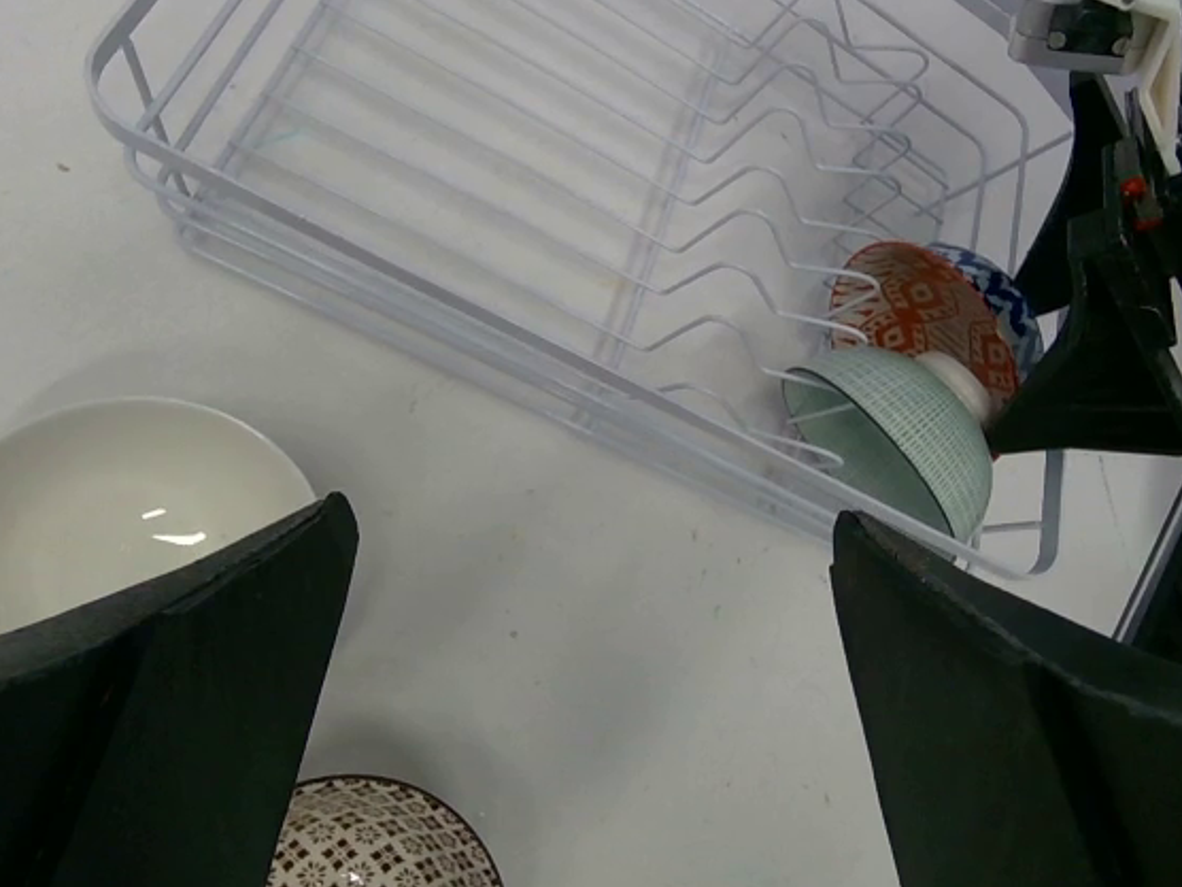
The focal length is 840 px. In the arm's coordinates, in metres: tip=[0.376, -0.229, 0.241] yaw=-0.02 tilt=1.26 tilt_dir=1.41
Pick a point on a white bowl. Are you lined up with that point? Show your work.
White bowl: pixel (109, 494)
Where the gripper would land if it went straight down: (393, 637)
Offset right in the image ≈ -0.108 m
Offset up in the image ≈ 0.040 m
Image right, in the arm's axes = (cos(yaw), sin(yaw)) = (cos(-0.02), sin(-0.02)) = (1.000, -0.020)
Image up, in the arm's axes = (-sin(yaw), cos(yaw)) = (0.020, 1.000)
Move = offset right × image right + offset up × image up = -0.108 × (1.000, -0.020) + 0.040 × (0.020, 1.000) = (-0.107, 0.042) m
Target = tip + move = (0.376, -0.229) + (-0.107, 0.042) = (0.269, -0.187) m
Length of the move = √((-0.107)² + 0.042²) = 0.115 m
Lined up (within 0.02 m)? 0.115 ≥ 0.02, so no
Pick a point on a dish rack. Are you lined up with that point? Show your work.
Dish rack: pixel (572, 154)
Where the gripper would land if it went straight down: (393, 637)
Offset right in the image ≈ 0.066 m
Offset up in the image ≈ 0.255 m
Image right, in the arm's axes = (cos(yaw), sin(yaw)) = (cos(-0.02), sin(-0.02)) = (1.000, -0.020)
Image up, in the arm's axes = (-sin(yaw), cos(yaw)) = (0.020, 1.000)
Move = offset right × image right + offset up × image up = 0.066 × (1.000, -0.020) + 0.255 × (0.020, 1.000) = (0.071, 0.254) m
Target = tip + move = (0.376, -0.229) + (0.071, 0.254) = (0.447, 0.025) m
Length of the move = √(0.071² + 0.254²) = 0.264 m
Lined up (within 0.02 m)? 0.264 ≥ 0.02, so no
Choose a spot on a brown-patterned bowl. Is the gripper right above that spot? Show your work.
Brown-patterned bowl: pixel (375, 856)
Where the gripper would land if it went straight down: (393, 637)
Offset right in the image ≈ -0.005 m
Offset up in the image ≈ -0.076 m
Image right, in the arm's axes = (cos(yaw), sin(yaw)) = (cos(-0.02), sin(-0.02)) = (1.000, -0.020)
Image up, in the arm's axes = (-sin(yaw), cos(yaw)) = (0.020, 1.000)
Move = offset right × image right + offset up × image up = -0.005 × (1.000, -0.020) + (-0.076) × (0.020, 1.000) = (-0.007, -0.076) m
Target = tip + move = (0.376, -0.229) + (-0.007, -0.076) = (0.369, -0.305) m
Length of the move = √((-0.007)² + (-0.076)²) = 0.076 m
Lined up (within 0.02 m)? 0.076 ≥ 0.02, so no
